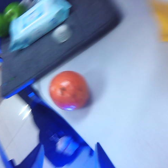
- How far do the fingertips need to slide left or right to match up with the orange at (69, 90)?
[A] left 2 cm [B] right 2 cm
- A
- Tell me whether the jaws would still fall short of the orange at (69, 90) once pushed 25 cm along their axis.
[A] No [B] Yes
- A
